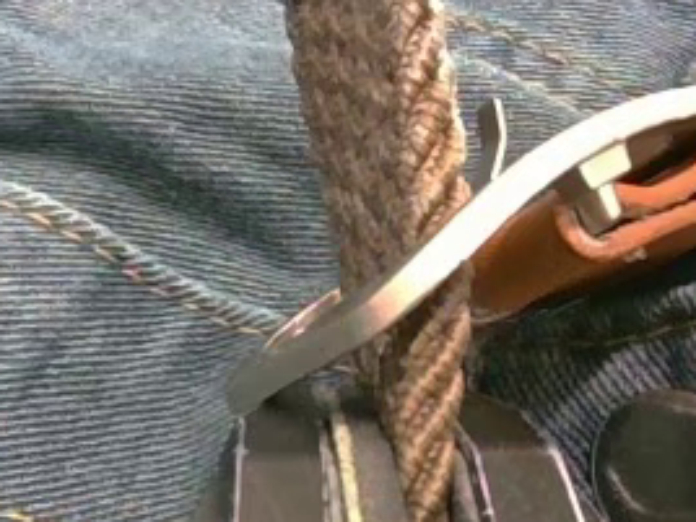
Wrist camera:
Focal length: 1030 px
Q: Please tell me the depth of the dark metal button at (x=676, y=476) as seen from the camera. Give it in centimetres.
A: 8.9 centimetres
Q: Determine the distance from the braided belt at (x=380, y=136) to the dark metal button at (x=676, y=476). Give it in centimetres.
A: 4.1 centimetres
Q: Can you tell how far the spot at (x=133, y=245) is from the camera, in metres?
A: 0.105 metres
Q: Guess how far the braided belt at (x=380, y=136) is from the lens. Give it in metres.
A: 0.075 metres
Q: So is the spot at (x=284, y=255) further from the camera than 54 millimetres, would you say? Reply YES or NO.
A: YES
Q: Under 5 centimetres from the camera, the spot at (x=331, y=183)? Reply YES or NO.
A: NO
